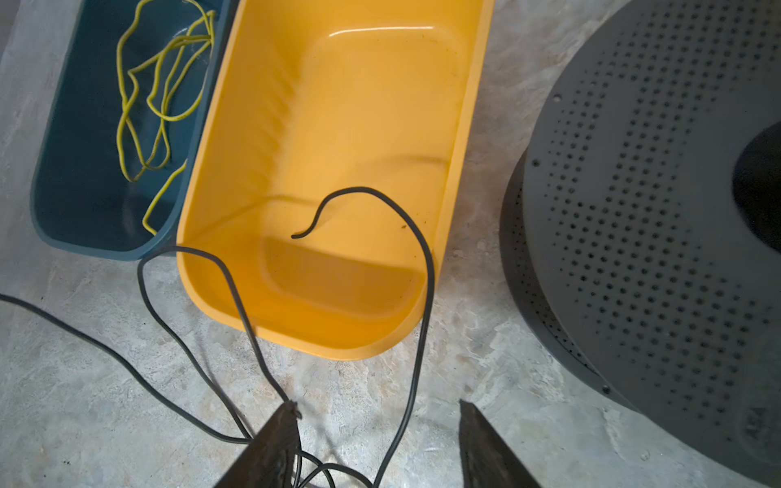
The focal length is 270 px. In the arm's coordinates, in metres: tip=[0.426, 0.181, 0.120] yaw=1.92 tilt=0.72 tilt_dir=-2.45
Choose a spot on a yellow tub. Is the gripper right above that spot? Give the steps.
Yellow tub: pixel (360, 105)
Going straight down, the gripper lands at: (412, 371)
Gap right in the image ≈ -0.035 m
Gap up in the image ≈ 0.190 m
Image right, in the arm's axes = (cos(yaw), sin(yaw)) = (cos(1.92), sin(1.92)) = (-0.342, 0.940)
Image up, in the arm's axes = (-sin(yaw), cos(yaw)) = (-0.940, -0.342)
Move = gap right · image right + gap up · image up = -0.035 · (-0.342, 0.940) + 0.190 · (-0.940, -0.342) = (-0.167, -0.098) m
Target = tip + move = (0.426, 0.181) + (-0.167, -0.098) = (0.259, 0.083) m
Distance to move = √((-0.167)² + (-0.098)²) = 0.194 m
Lined up (within 0.02 m)? 0.194 ≥ 0.02, so no
